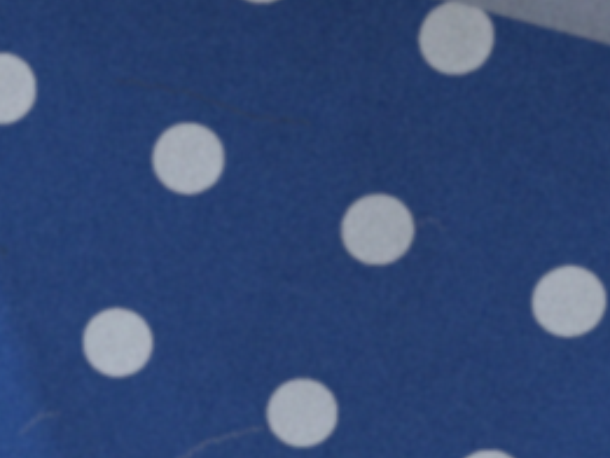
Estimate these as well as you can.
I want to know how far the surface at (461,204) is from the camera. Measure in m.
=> Its depth is about 0.190 meters.
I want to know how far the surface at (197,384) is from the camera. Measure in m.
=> Its depth is about 0.190 meters.
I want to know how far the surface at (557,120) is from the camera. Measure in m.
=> Its depth is about 0.190 meters.
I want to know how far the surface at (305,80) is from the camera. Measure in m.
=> Its depth is about 0.186 meters.
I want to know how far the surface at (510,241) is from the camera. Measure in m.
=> Its depth is about 0.191 meters.
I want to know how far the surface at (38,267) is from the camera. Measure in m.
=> Its depth is about 0.186 meters.
